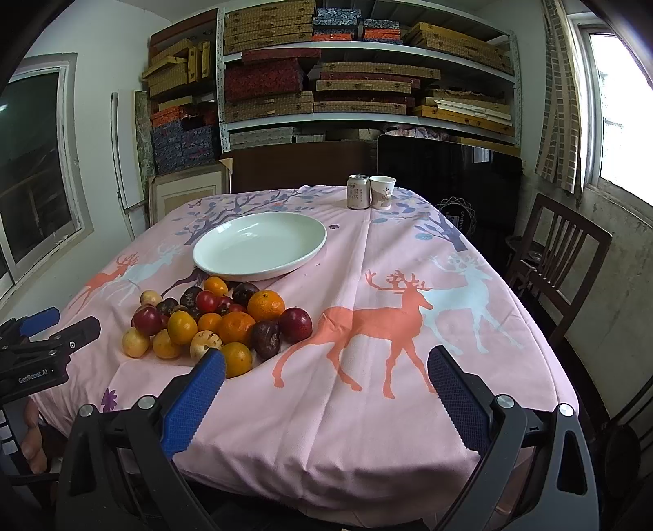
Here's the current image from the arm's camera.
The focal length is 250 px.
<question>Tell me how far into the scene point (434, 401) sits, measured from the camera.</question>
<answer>It's 200 millimeters away.</answer>
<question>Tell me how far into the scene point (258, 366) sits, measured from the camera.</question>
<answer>It's 244 millimeters away.</answer>
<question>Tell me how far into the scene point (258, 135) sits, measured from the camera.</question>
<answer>It's 1302 millimeters away.</answer>
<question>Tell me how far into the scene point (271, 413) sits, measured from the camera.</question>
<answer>It's 197 millimeters away.</answer>
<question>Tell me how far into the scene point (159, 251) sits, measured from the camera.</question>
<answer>It's 489 millimeters away.</answer>
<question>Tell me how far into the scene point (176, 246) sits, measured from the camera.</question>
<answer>It's 515 millimeters away.</answer>
